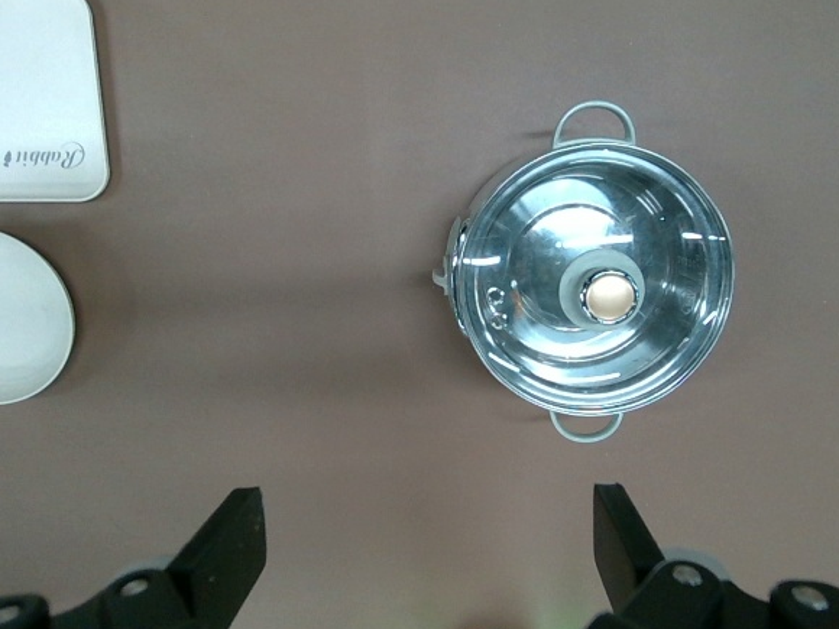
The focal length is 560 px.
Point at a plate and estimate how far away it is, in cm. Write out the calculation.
Pixel: (36, 311)
Edges: (37, 255), (37, 394)
Size in pixels = 394 − 255 = 139 px
Real size ≈ 15.6 cm
Depth = focal length × real size ÷ size in pixels = 560 × 15.6 ÷ 139 = 62.8 cm
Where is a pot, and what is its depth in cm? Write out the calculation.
Pixel: (586, 274)
Edges: (493, 374), (690, 177)
Size in pixels = √((690 − 493)² + (374 − 177)²) = 279 px
Real size ≈ 24.3 cm
Depth = focal length × real size ÷ size in pixels = 560 × 24.3 ÷ 279 = 48.8 cm
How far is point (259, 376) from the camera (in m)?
0.638
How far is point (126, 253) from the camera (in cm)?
61.4
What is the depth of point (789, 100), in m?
0.584
